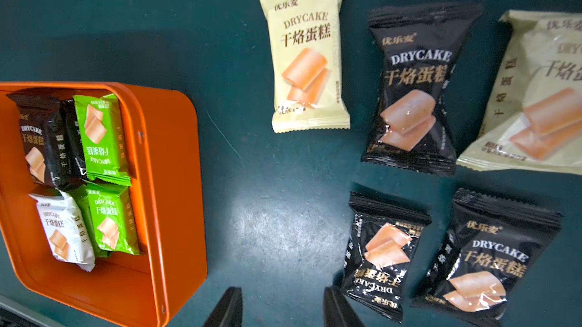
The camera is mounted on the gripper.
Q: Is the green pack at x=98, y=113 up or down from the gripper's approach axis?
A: up
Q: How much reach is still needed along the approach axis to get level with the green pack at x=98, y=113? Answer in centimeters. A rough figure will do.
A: ~13 centimeters
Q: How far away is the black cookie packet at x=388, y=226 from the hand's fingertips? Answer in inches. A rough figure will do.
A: ~4 inches
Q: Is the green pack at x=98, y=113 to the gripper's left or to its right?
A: left
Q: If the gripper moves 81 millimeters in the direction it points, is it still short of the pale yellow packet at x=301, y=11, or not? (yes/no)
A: yes
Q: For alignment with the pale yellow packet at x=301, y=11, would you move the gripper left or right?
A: right
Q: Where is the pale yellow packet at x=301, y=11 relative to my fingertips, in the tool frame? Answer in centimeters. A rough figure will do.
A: right 1 centimeter, up 11 centimeters, forward 10 centimeters
